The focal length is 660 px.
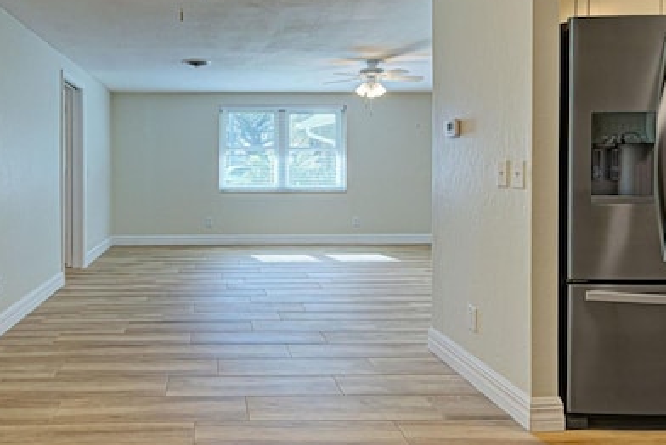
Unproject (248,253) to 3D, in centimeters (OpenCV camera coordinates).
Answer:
(-111, 41, 861)

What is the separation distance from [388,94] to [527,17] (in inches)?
267

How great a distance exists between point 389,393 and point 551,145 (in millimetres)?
1415

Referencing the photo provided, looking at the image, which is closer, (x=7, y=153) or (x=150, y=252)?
(x=7, y=153)

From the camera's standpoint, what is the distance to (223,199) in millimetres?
9537

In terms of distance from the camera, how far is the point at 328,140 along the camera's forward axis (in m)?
9.66

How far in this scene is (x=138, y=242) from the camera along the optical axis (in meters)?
9.39

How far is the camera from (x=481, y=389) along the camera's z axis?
3.36 metres

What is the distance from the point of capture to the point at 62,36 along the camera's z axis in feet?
17.0

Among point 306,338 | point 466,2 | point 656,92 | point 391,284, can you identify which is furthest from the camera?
point 391,284

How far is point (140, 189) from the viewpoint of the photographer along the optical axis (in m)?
9.36

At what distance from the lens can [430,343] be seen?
4.11m

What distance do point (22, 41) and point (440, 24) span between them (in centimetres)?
308

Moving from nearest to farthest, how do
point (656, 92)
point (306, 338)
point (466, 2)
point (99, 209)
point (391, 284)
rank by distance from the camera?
point (656, 92) → point (466, 2) → point (306, 338) → point (391, 284) → point (99, 209)

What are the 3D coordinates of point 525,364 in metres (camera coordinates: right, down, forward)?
(0.84, 0.62, 2.96)

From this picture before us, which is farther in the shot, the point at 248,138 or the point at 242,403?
the point at 248,138

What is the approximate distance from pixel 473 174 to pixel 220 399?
1.73 meters

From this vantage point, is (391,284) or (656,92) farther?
(391,284)

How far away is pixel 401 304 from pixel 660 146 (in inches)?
116

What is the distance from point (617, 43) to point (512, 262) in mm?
1035

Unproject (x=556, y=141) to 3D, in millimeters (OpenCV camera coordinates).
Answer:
(955, -349, 2888)

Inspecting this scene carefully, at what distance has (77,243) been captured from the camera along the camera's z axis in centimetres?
736

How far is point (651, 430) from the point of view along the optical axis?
2949mm
